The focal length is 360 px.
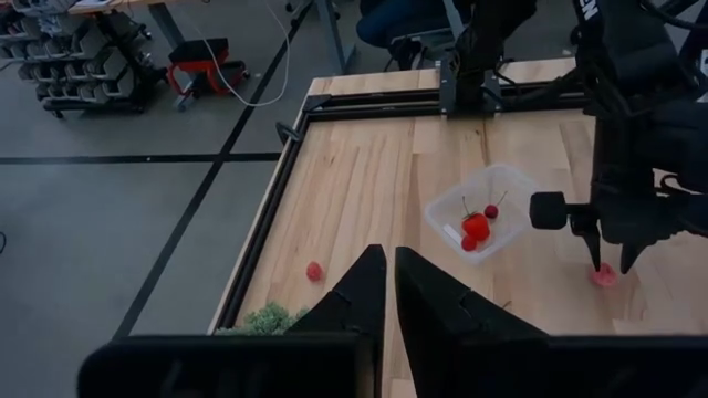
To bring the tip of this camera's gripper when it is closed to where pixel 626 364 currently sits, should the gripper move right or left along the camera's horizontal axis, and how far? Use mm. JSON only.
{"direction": "right", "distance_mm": 16}

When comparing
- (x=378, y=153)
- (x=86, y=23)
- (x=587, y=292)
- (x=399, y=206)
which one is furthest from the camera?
(x=86, y=23)

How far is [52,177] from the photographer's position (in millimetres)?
2458

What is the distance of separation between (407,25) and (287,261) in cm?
165.8

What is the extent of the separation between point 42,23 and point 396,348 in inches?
126.81

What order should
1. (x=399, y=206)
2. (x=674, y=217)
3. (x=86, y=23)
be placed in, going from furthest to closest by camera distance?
(x=86, y=23)
(x=399, y=206)
(x=674, y=217)

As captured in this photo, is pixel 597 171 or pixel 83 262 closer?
pixel 597 171

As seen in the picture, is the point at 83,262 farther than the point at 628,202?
Yes

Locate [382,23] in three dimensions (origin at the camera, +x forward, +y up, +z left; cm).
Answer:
(189.5, 95.0, -13.6)

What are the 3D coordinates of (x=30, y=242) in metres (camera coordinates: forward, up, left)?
(2.053, -0.233, 1.889)

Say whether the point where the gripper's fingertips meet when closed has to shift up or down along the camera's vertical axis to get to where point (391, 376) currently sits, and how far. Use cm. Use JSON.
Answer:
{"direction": "down", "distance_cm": 20.9}

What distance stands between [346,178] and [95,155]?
8.644 feet

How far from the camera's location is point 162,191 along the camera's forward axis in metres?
2.155

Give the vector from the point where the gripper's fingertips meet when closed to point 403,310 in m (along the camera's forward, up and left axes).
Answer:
(-0.017, -0.009, -0.002)

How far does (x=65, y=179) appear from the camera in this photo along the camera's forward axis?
2411 mm

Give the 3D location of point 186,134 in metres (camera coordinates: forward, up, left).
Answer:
(2.531, 0.484, 1.208)

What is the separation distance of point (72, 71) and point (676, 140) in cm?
352.7

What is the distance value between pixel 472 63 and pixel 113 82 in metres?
3.013

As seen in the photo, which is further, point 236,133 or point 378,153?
point 236,133

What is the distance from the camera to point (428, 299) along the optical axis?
2.79 inches

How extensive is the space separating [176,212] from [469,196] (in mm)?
1833

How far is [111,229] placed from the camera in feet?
6.590

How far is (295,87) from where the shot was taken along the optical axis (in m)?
2.665

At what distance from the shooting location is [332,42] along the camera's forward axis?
241.1 cm

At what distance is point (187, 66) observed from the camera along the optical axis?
8.742 feet

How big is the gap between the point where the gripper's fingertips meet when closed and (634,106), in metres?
0.372

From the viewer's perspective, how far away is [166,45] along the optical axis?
3.275 metres
